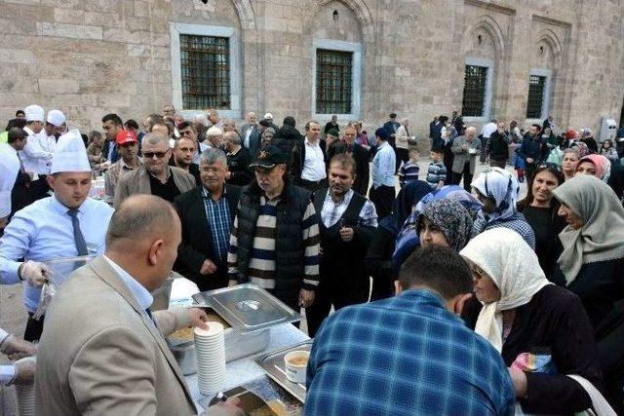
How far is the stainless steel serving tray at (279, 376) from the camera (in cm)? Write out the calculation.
Endpoints: (303, 341), (303, 403)
True size: about 28.3 cm
Size in pixels = 403 - 341 = 62 px
Focal length: about 440 px
Distance from the camera = focal length * true size / size in pixels = 440 * 28.3 / 62 = 200.8 cm
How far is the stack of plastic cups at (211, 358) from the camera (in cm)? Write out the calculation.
Endpoints: (208, 321), (214, 395)
True size: about 31.4 cm
Size in pixels = sqrt((214 - 208)^2 + (395 - 321)^2) = 74 px
Distance from the camera = focal length * true size / size in pixels = 440 * 31.4 / 74 = 186.7 cm
